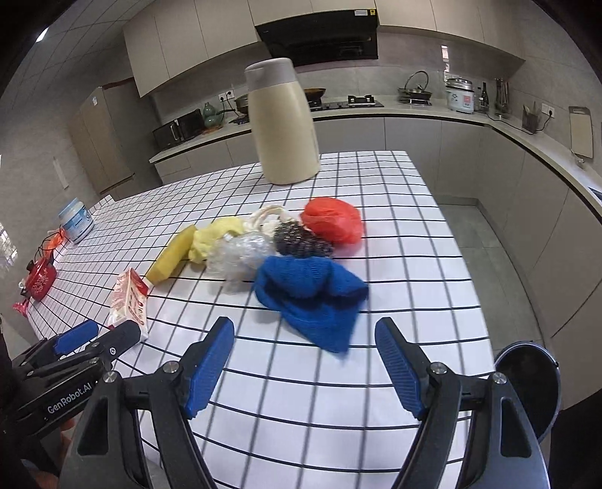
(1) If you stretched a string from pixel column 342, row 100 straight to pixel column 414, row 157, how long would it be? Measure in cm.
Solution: About 77.5 cm, straight-line.
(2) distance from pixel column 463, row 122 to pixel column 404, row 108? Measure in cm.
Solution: Just about 46.3 cm.
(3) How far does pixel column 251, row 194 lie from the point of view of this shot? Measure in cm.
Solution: It's roughly 45.9 cm from the lens.
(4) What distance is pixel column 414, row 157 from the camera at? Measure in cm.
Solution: 145.6 cm.
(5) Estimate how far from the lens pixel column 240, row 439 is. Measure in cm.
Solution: Somewhere near 15.0 cm.
